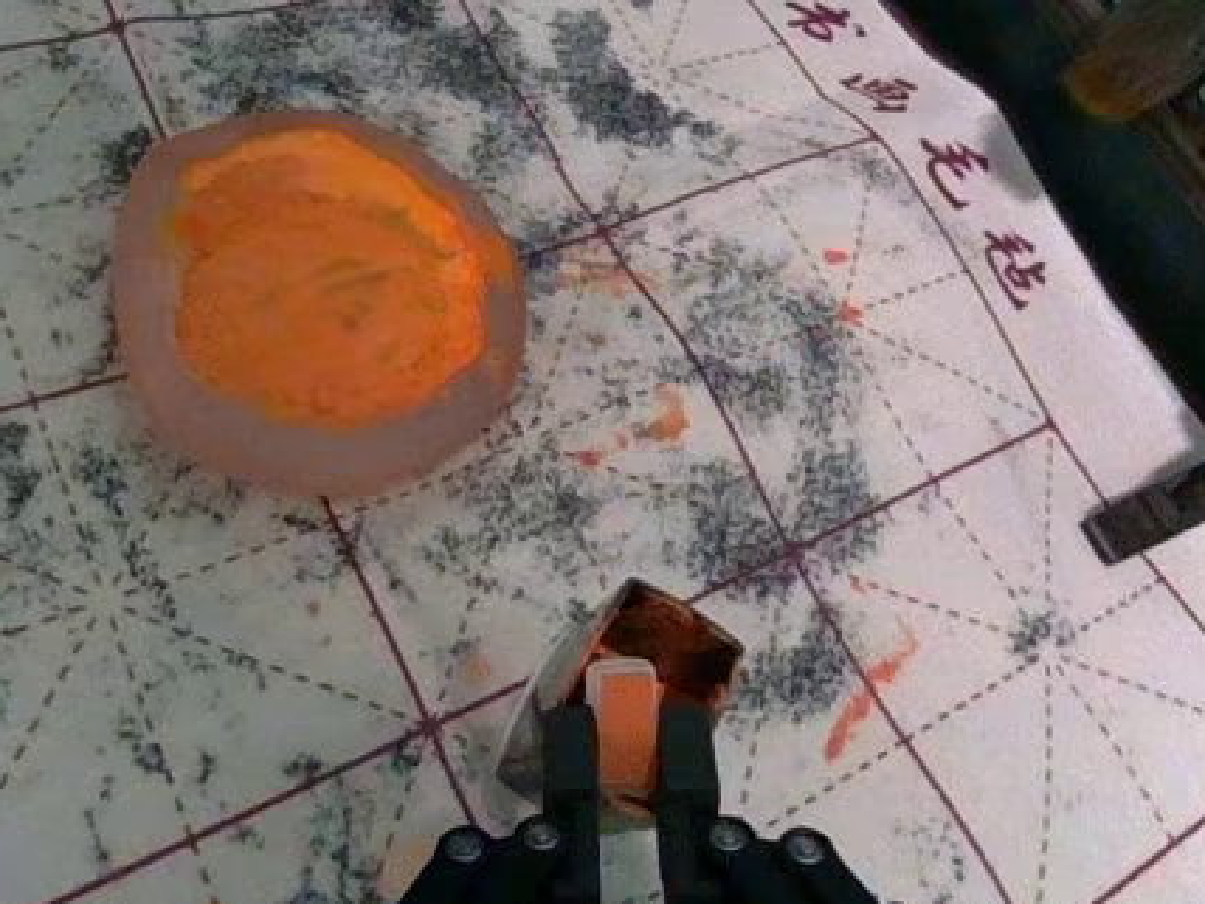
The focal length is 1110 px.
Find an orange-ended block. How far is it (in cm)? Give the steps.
Position in the image: (629, 694)
Opposite edges: (623, 657), (623, 804)
Apparent size = 804 − 657 = 147 px
Physical size ≈ 2.0 cm
Depth = focal length × physical size / apparent size = 1110 × 2.0 / 147 = 15.1 cm
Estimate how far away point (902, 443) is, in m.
0.293
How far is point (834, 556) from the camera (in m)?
0.273
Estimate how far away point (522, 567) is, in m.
0.247
